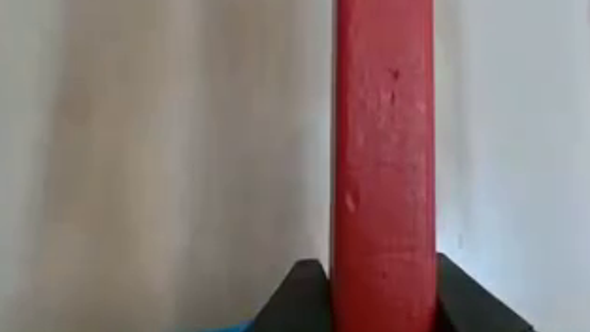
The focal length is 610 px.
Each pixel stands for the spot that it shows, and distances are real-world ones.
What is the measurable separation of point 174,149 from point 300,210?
4.3 centimetres

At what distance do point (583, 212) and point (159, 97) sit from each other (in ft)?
0.442

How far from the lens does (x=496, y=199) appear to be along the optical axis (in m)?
0.185

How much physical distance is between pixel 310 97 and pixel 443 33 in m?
0.049

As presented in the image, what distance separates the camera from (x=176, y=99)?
191 millimetres

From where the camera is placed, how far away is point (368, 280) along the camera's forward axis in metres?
0.083

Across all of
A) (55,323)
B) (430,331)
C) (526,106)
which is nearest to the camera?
(430,331)

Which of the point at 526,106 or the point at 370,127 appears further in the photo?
the point at 526,106

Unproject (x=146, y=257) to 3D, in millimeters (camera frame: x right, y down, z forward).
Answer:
(-43, 27, 178)

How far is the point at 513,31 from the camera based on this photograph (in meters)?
0.200

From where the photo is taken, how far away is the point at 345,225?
0.279 ft

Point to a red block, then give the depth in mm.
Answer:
(383, 144), 87 mm

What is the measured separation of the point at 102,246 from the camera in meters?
0.178

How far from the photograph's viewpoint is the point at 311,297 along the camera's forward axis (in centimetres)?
8.7

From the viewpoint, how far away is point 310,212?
183 millimetres

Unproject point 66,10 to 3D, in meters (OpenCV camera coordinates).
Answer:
(-0.074, -0.050, 0.198)

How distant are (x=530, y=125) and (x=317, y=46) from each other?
0.235 ft

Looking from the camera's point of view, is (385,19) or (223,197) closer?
(385,19)
